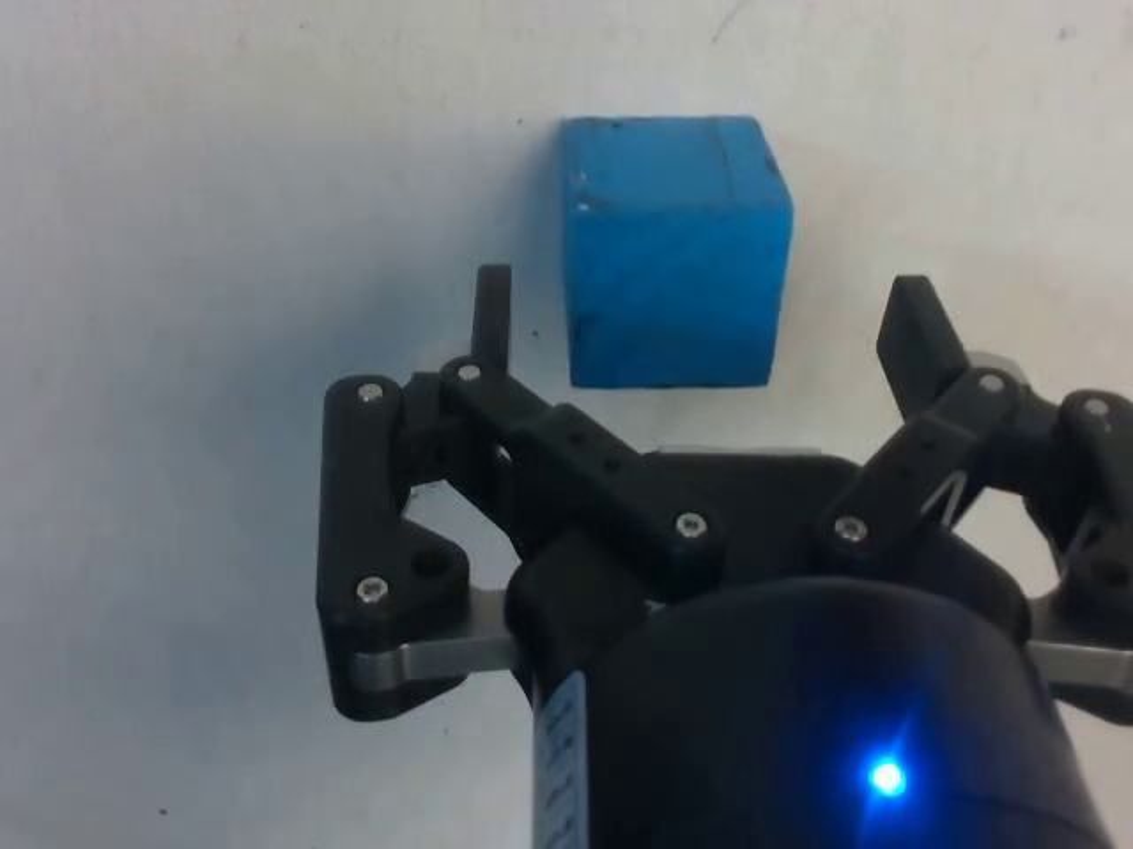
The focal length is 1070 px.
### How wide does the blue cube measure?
About 2.0 in

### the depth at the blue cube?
About 9.2 in

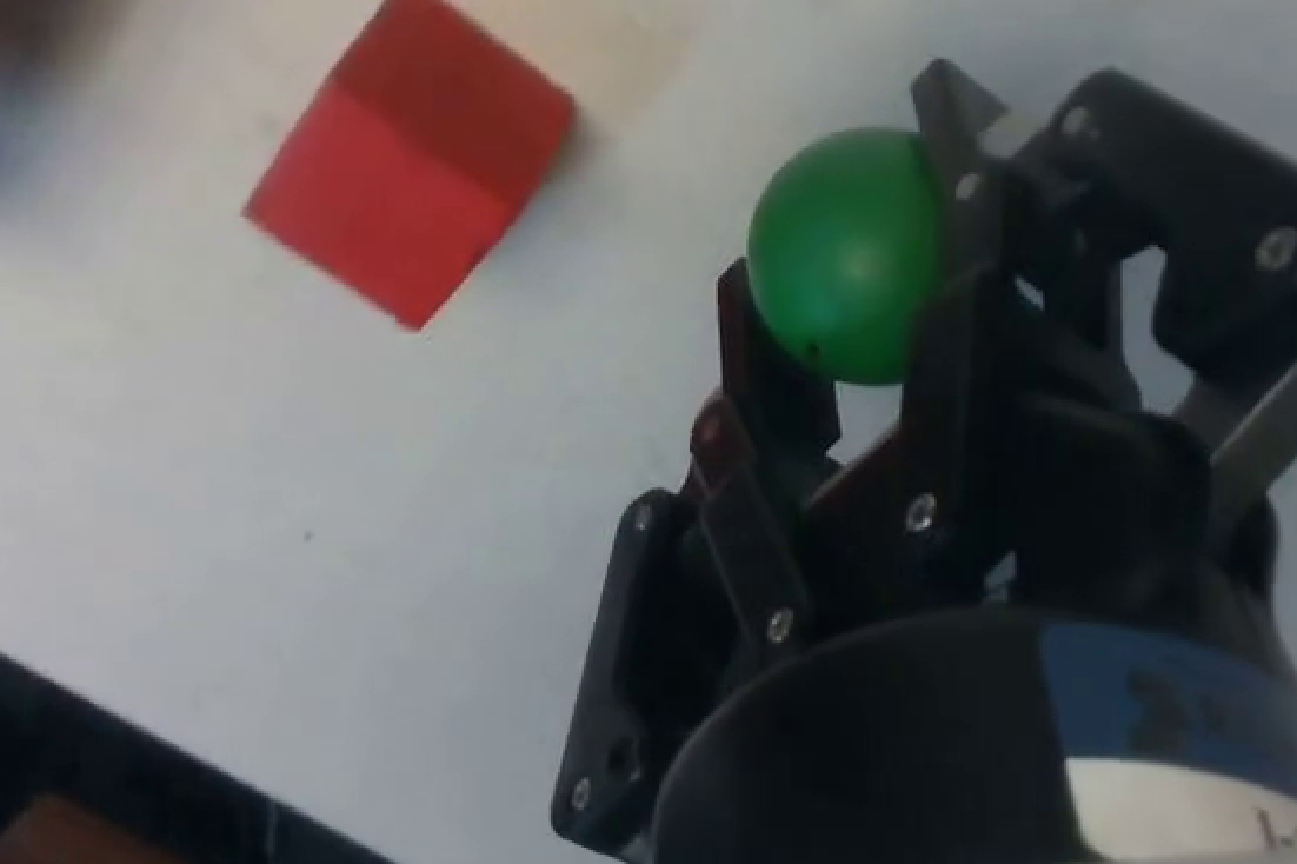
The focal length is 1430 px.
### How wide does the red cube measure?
About 1.8 in

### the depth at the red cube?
About 12.1 in

